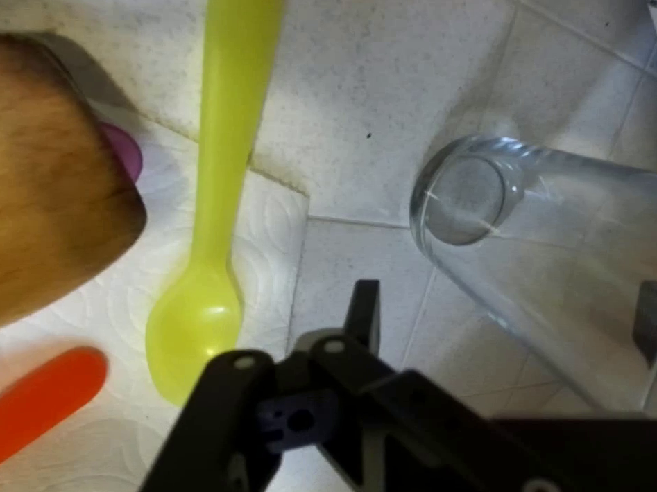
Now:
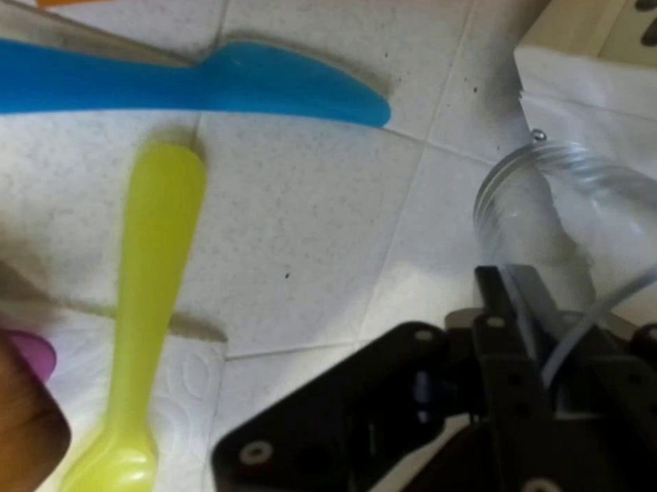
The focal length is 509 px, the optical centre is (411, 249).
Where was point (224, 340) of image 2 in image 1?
[305, 195]
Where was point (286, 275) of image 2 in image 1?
[368, 135]
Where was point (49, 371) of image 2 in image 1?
[136, 170]
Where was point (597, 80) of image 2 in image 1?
out of view
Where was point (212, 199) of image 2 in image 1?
[290, 31]
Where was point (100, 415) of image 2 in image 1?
[187, 245]
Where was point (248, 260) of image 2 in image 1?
[328, 109]
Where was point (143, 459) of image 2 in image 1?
[229, 296]
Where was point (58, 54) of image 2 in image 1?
out of view
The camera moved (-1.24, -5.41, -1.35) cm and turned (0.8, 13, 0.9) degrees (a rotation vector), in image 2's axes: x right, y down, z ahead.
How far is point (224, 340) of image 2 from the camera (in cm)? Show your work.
Match in image 1: (305, 195)
Lens distortion: small
Without the rotation = (305, 195) rotated by (-0.8, -13, -0.9) degrees = (176, 201)
Shift in y = 201 − 340 = -139 px
Pixels from centre = 201 − 249 = -48 px
Depth = (focal length × move down − pixels from centre × move ahead) / shift = (509 × (-5.41) − (-48) × (-1.35)) / (-139) = (-2753.69 − 64.8) / (-139) = -2818.49 / (-139) = 20.3 cm
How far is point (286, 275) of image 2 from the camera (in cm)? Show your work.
Match in image 1: (368, 135)
Lens distortion: small
Without the rotation = (368, 135) rotated by (-0.8, -13, -0.9) degrees = (246, 139)
Shift in y = 139 − 275 = -136 px
Pixels from centre = 139 − 249 = -110 px
Depth = (focal length × move down − pixels from centre × move ahead) / shift = (509 × (-5.41) − (-110) × (-1.35)) / (-136) = (-2753.69 − 148.5) / (-136) = -2902.19 / (-136) = 21.3 cm
